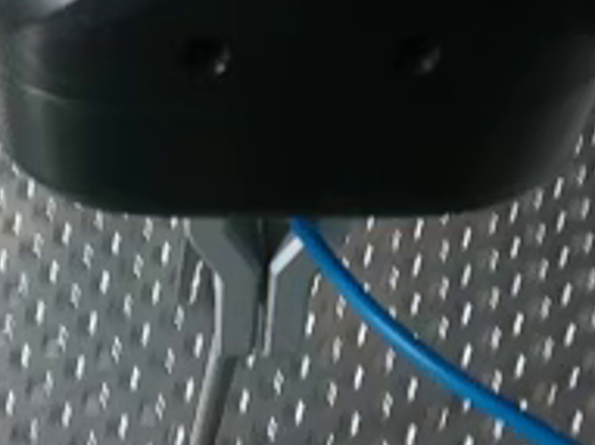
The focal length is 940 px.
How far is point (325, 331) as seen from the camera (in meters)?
0.359

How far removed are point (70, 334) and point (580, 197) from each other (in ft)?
0.757

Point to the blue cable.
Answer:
(515,424)

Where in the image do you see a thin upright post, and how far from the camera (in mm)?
[213,424], 282 mm

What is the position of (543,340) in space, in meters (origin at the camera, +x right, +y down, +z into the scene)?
(0.094, 0.046, 0.376)

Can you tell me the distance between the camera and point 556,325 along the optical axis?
0.382 meters

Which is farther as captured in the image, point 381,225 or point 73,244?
point 381,225

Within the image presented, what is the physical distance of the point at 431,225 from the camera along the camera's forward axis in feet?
1.328

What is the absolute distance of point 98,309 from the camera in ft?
1.135

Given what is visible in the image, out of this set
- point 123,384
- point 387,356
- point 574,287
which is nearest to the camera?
point 123,384

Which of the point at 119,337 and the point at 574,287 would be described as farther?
the point at 574,287

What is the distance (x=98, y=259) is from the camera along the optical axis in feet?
1.185

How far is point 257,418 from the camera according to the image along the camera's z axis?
1.081ft

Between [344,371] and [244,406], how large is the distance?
0.133 feet

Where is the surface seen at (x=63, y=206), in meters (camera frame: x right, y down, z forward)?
(-0.094, -0.007, 0.375)

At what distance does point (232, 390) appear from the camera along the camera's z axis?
1.099ft

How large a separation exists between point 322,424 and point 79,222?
0.412 ft

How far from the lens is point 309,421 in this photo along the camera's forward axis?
13.11 inches

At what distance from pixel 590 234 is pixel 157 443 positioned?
210 millimetres
